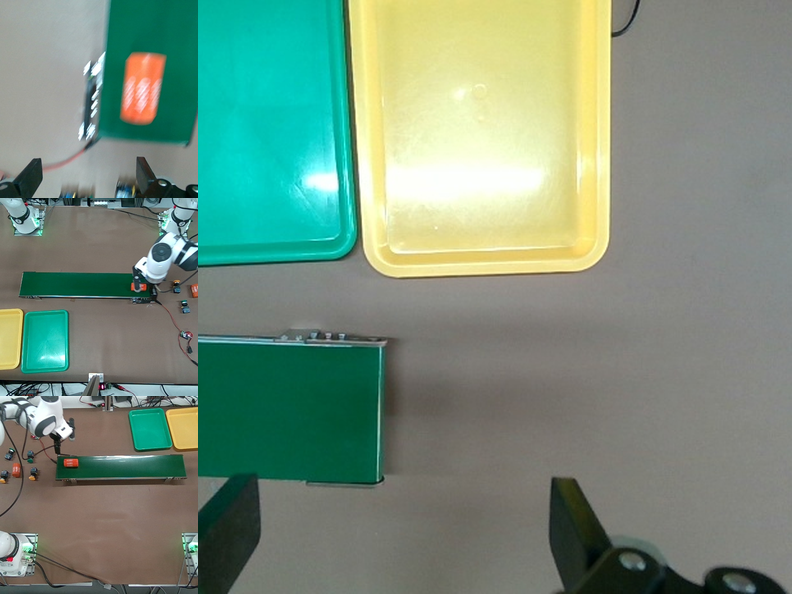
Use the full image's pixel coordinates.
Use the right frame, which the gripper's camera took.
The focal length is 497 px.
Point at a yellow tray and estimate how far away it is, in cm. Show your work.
Position in the image: (478, 130)
Edges: (357, 139), (611, 139)
Span in the image = 611 - 357 = 254 px
Real span ~ 26.7 cm
Distance = focal length * real span / span in the image = 497 * 26.7 / 254 = 52.2 cm
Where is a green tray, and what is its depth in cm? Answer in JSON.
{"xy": [221, 130], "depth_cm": 54.5}
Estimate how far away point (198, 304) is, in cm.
57.3
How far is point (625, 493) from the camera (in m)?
0.601
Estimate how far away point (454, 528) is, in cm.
61.0
